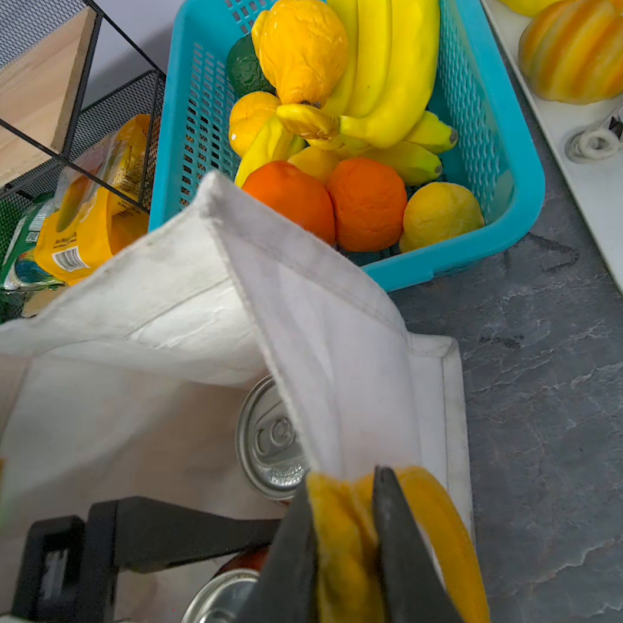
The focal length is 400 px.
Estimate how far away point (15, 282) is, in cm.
43.9
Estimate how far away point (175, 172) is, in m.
0.326
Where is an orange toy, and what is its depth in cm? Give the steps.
Location: (365, 184)
Opposite edges: (335, 211), (406, 195)
Apparent size = √((406 − 335)² + (211 − 195)²) = 73 px
Actual size ≈ 5.3 cm
Distance = focal length × actual size ÷ apparent size = 400 × 5.3 ÷ 73 = 29.0 cm
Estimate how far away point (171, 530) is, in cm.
15.3
